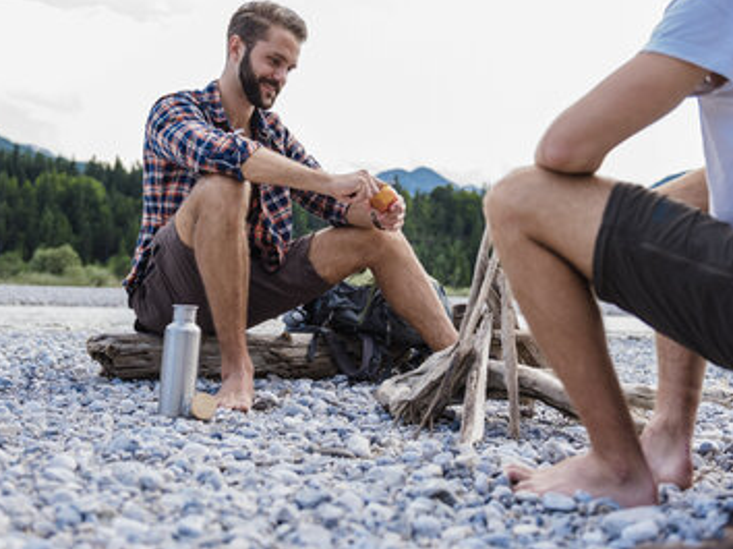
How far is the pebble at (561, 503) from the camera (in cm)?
252.1
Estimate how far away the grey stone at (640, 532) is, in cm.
223.4
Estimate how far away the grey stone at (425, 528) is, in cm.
237.3
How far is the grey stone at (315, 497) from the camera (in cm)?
260.2
